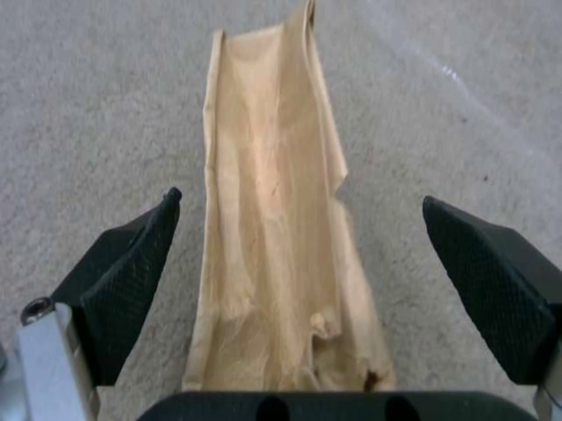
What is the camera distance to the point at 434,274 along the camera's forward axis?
0.609 ft

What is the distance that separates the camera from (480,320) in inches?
3.64

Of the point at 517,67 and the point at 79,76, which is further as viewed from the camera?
the point at 517,67

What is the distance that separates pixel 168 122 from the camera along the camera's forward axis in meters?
0.195

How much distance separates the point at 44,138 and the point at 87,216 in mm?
54

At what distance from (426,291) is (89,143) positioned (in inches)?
8.74

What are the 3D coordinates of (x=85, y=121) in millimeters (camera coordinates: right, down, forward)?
(-128, -44, 184)

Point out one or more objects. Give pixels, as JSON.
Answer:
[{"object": "tan paper", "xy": [275, 234]}]

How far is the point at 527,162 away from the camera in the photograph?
9.57 inches

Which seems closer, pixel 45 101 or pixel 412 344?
pixel 412 344

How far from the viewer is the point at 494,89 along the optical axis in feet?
0.854

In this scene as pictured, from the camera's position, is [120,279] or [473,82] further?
[473,82]

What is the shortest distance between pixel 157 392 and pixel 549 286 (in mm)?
145

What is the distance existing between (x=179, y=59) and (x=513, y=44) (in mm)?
320

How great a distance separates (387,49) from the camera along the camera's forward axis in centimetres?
27.1

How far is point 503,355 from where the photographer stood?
0.083 metres

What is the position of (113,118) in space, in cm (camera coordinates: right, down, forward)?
(-11.2, -4.6, 18.8)

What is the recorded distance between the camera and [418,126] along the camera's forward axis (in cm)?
24.5
